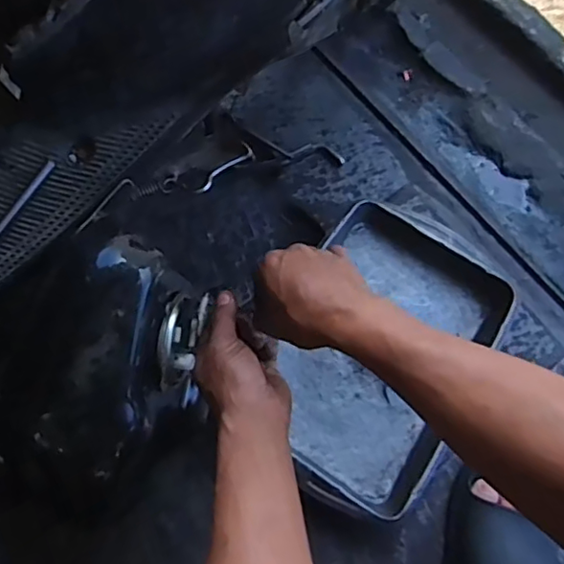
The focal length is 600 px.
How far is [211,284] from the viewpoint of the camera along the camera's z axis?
2.620 feet

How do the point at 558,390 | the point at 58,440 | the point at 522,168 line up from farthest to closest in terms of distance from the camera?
1. the point at 522,168
2. the point at 58,440
3. the point at 558,390

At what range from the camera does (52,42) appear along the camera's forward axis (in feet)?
1.44

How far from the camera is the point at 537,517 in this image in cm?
36.9

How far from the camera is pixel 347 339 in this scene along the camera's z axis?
43.4cm

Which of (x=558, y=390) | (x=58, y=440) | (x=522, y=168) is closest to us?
(x=558, y=390)

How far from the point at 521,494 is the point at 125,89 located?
40.9 cm

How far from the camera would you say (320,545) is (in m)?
0.71

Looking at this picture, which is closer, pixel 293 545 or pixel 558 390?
pixel 558 390

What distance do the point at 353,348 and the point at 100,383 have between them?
209mm

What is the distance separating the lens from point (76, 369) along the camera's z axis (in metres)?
0.49

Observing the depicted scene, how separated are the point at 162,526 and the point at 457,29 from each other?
879mm

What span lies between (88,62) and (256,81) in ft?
1.52

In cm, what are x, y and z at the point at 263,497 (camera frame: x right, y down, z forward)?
(-1.5, 15.7, 44.8)

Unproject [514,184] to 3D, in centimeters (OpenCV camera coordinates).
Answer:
(34.2, -14.8, 91.9)

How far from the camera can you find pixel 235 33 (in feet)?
1.52

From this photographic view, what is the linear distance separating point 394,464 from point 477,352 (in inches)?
15.19

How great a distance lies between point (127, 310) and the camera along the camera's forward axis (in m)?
0.49

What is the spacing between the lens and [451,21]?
1004 millimetres

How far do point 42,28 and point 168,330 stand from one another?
26.3cm

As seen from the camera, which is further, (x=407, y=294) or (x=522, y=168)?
(x=522, y=168)

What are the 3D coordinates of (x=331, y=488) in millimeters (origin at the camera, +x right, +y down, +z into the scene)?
(52, 228, 685)

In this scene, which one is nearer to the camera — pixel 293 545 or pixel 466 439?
pixel 466 439
